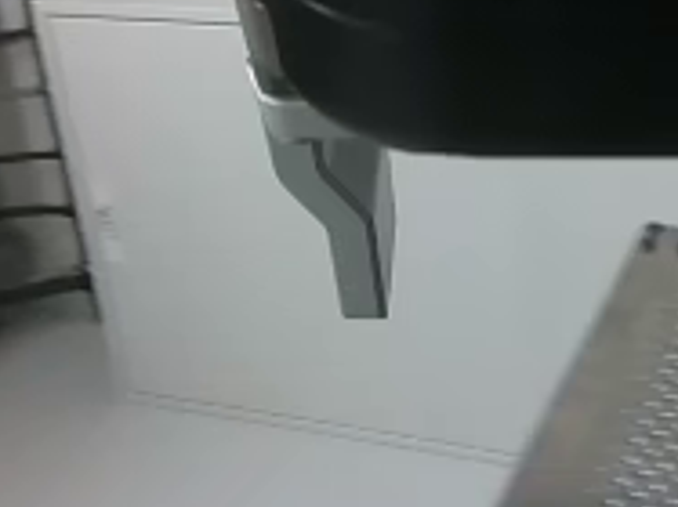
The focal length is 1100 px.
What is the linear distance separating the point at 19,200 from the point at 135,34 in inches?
25.03

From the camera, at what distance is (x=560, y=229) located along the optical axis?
1.460 metres

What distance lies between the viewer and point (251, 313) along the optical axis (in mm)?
1769

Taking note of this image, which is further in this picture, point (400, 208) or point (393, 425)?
point (393, 425)

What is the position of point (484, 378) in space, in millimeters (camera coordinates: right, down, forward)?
(214, 187, 1628)

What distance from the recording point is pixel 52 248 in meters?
2.186

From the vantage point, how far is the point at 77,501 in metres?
1.736

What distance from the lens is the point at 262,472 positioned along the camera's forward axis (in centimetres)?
173.9

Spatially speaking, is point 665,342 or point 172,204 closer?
point 665,342

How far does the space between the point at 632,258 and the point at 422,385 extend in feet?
2.829

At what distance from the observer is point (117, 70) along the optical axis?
166.7cm

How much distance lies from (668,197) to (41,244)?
4.193 feet

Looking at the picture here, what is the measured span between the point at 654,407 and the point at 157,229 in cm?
120.9

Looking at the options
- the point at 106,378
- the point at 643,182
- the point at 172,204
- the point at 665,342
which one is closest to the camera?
the point at 665,342

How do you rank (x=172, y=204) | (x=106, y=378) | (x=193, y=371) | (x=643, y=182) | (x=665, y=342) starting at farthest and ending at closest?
(x=106, y=378) > (x=193, y=371) > (x=172, y=204) > (x=643, y=182) > (x=665, y=342)

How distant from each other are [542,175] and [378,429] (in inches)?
21.47

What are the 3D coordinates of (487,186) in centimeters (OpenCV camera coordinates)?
(20.0, -9.1, 147.9)

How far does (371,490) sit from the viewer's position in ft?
5.455

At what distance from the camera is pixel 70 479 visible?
1.783m

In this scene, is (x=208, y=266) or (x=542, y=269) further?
(x=208, y=266)

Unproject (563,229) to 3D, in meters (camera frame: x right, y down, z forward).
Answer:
(0.301, -0.032, 1.457)

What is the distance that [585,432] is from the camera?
25.89 inches

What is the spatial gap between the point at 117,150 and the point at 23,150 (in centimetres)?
42.4
